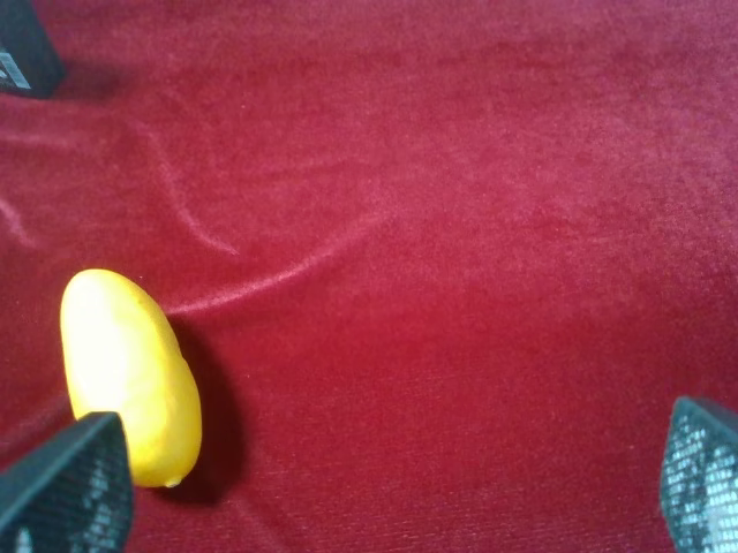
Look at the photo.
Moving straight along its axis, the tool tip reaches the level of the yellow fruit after 0.196m.
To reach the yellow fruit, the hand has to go left.
